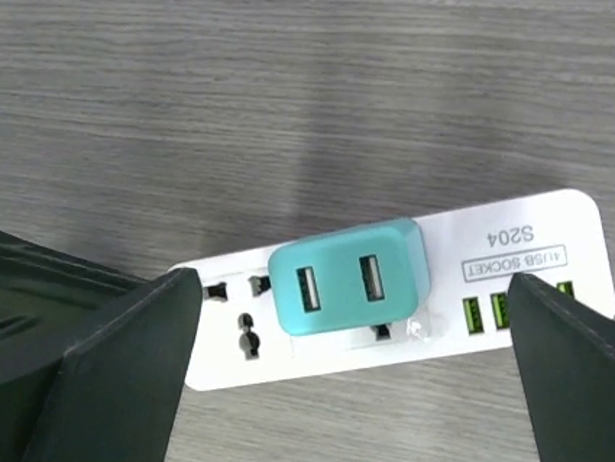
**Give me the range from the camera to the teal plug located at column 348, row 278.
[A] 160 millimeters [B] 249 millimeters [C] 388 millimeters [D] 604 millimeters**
A

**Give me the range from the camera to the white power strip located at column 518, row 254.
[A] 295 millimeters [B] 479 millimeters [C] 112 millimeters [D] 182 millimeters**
D

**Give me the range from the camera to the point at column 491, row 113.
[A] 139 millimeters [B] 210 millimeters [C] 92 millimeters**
B

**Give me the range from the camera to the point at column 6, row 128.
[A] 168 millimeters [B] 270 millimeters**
B

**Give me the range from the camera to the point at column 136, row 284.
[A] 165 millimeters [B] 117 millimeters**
A

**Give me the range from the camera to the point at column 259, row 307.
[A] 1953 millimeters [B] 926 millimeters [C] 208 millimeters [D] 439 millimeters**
C

